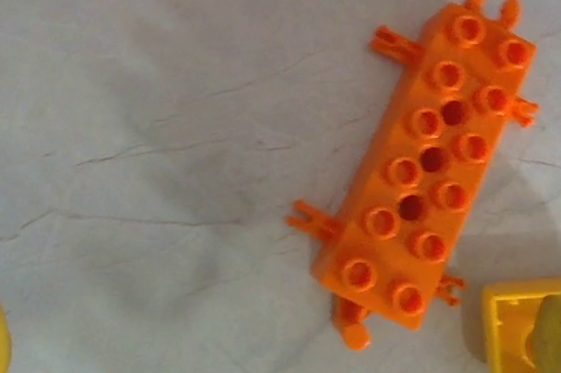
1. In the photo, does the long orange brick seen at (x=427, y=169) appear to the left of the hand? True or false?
False.
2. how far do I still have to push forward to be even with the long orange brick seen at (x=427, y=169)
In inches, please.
It's 2.9in.
